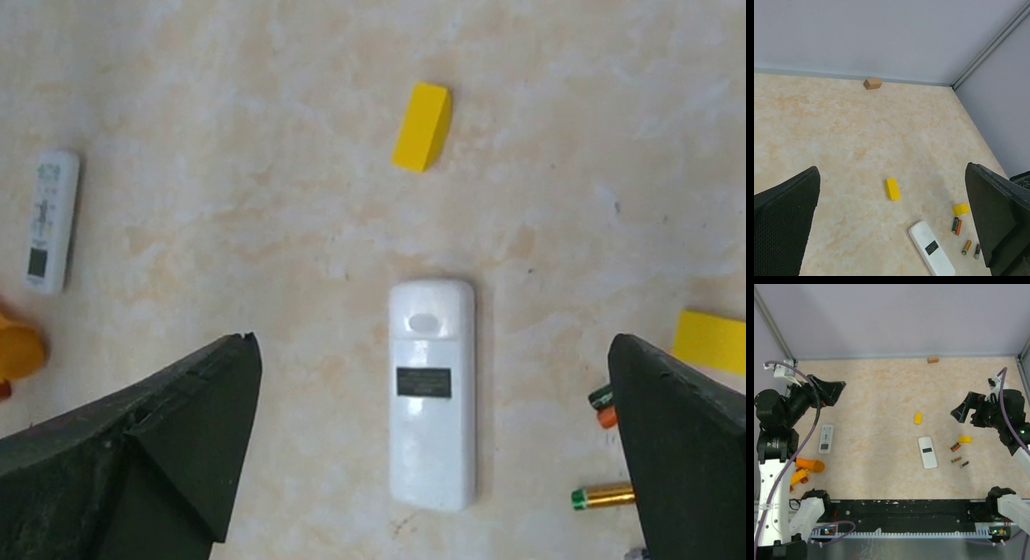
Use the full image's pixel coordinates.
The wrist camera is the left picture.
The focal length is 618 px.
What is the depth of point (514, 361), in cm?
35.5
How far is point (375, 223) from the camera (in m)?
0.41
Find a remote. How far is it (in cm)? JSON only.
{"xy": [432, 393], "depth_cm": 35.8}
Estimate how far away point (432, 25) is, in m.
0.40
